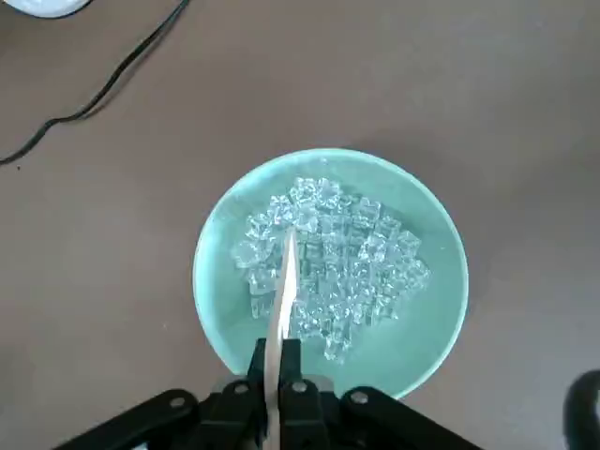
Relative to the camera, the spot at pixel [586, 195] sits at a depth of 32 centimeters.
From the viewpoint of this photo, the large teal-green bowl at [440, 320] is 27 centimeters away.
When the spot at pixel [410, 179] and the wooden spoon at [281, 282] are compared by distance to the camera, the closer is the wooden spoon at [281, 282].
